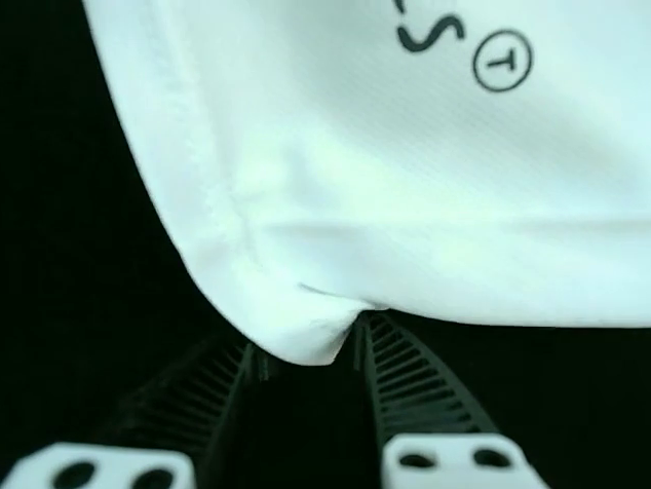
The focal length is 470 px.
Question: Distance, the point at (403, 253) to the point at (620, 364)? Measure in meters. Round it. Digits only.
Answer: 0.07

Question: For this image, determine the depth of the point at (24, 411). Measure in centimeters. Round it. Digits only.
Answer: 14

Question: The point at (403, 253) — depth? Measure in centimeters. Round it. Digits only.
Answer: 12

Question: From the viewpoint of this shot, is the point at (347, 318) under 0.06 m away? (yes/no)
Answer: no

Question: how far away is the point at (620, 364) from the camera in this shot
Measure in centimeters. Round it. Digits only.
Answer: 14

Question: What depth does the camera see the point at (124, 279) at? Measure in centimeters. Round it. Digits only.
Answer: 13

